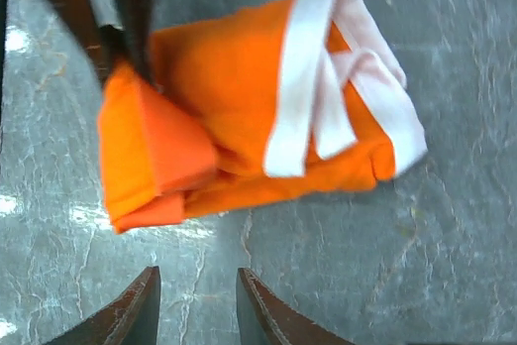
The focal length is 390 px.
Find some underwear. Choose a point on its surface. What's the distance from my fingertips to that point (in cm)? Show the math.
Where the fingertips would meet: at (198, 282), depth ≈ 14.9 cm
Underwear: at (276, 102), depth ≈ 17.7 cm
Forward = object depth − fingertip depth = 17.7 − 14.9 = 2.8 cm
Right of the fingertips ≈ 3.6 cm
Down from the fingertips ≈ -7.8 cm
Total distance = √(forward² + right² + down²) = √(2.8² + 3.6² + (-7.8)²) = 9.0 cm
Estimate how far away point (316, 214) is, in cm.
21.3
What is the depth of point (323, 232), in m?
0.214
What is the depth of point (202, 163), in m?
0.175
